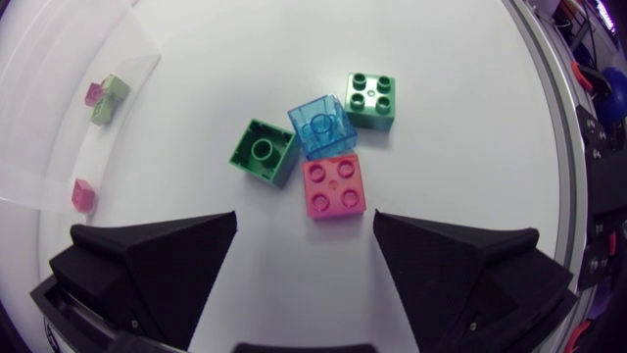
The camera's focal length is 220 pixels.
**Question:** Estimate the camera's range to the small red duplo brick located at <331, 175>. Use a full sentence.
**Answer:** In camera coordinates, the small red duplo brick located at <331, 175> has a depth of 12.0 centimeters.

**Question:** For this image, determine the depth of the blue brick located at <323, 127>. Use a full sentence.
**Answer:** The blue brick located at <323, 127> is at a depth of 13.0 centimeters.

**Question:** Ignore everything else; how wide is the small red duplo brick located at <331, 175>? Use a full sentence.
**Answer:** The estimated width of the small red duplo brick located at <331, 175> is 3.1 centimeters.

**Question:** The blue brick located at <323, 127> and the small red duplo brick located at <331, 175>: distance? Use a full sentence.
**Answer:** From the blue brick located at <323, 127> to the small red duplo brick located at <331, 175> it is 2.9 centimeters.

